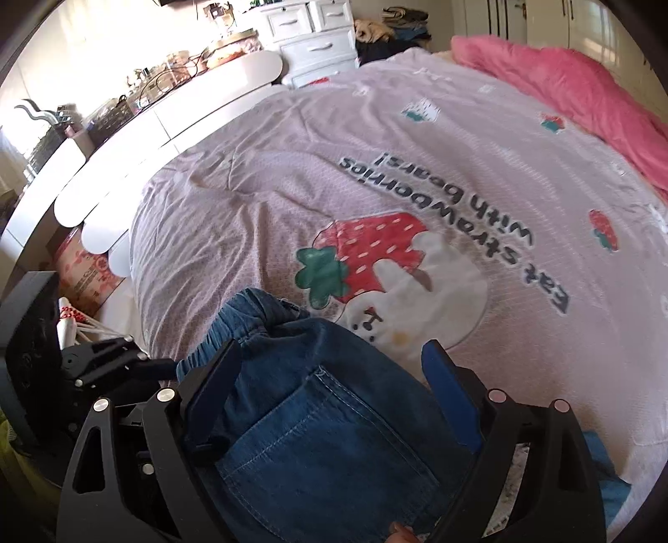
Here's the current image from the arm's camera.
Point to the strawberry-print bedspread. Return JSON.
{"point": [376, 166]}
Nearer to camera: point (384, 362), or point (473, 388)? Return JSON.
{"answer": "point (473, 388)"}
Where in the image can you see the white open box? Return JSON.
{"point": null}
